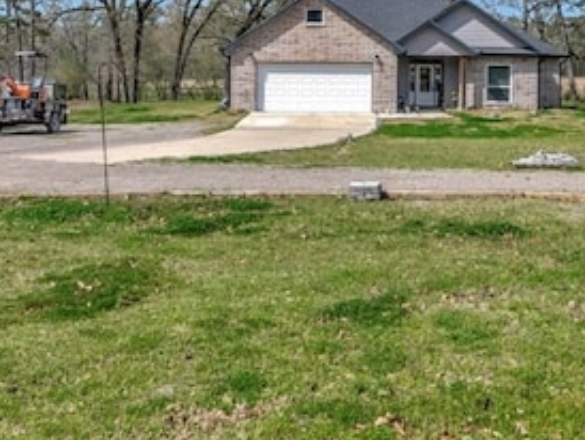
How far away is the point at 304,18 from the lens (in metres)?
31.1

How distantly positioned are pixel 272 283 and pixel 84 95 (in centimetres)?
4426

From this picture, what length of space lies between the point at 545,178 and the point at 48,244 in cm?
749

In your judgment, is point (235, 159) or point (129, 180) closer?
point (129, 180)

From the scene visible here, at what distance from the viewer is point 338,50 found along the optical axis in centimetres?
3101

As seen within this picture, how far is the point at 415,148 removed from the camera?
60.5 feet

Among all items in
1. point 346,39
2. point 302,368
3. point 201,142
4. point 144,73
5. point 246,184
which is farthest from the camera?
point 144,73

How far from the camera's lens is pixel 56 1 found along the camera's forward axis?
4737 centimetres

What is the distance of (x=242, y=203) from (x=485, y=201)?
9.95 feet

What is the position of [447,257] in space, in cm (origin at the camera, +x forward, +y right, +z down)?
(714, 134, 32)

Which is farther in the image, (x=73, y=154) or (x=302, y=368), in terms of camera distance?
(x=73, y=154)

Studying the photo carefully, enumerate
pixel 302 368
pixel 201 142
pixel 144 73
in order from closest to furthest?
pixel 302 368 < pixel 201 142 < pixel 144 73

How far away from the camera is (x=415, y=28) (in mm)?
32849

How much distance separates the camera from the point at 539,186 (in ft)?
37.6

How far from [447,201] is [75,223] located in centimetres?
438

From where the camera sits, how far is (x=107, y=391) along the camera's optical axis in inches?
178

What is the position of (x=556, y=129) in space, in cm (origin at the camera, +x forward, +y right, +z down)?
(2420, 795, -271)

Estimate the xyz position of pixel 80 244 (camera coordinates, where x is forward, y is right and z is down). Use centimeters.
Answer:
(839, -201, 20)

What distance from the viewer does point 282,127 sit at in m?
26.7

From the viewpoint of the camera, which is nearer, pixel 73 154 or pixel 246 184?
pixel 246 184

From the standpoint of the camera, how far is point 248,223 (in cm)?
913

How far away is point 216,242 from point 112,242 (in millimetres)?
1031

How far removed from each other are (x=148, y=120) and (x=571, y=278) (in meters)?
26.0
